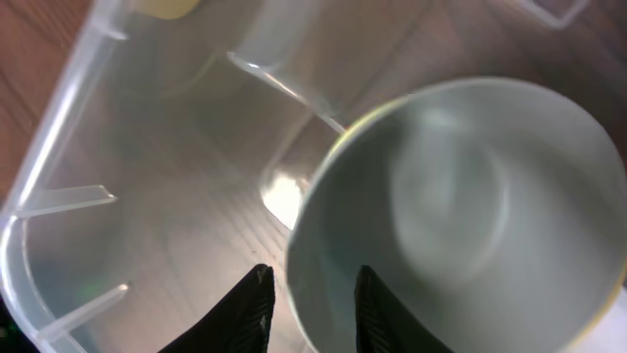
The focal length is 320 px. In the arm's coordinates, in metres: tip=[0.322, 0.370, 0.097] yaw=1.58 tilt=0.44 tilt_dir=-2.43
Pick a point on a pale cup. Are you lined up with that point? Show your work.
Pale cup: at (460, 216)
Going straight down, the gripper lands at: (360, 216)
Offset right in the image ≈ 0.054 m
Offset up in the image ≈ 0.008 m
Image right, in the arm's axes = (cos(yaw), sin(yaw)) = (cos(1.58), sin(1.58)) = (-0.009, 1.000)
Image up, in the arm's axes = (-sin(yaw), cos(yaw)) = (-1.000, -0.009)
Move = offset right × image right + offset up × image up = 0.054 × (-0.009, 1.000) + 0.008 × (-1.000, -0.009) = (-0.008, 0.054) m
Goal = tip + move = (0.322, 0.370) + (-0.008, 0.054) = (0.314, 0.424) m
Length of the move = √((-0.008)² + 0.054²) = 0.055 m
Lined up (within 0.02 m)? 0.055 ≥ 0.02, so no
